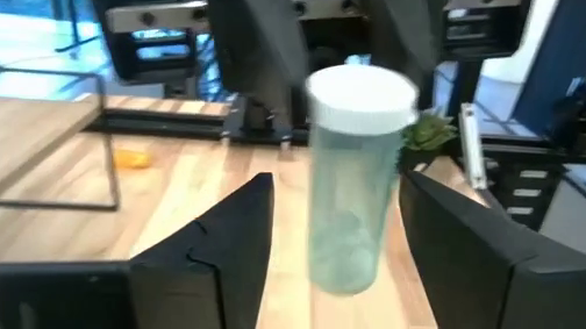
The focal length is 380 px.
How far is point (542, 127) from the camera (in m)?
3.003
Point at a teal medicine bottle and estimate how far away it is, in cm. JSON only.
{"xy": [354, 201], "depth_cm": 9.1}
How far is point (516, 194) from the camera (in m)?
0.744
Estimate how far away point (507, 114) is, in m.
3.357
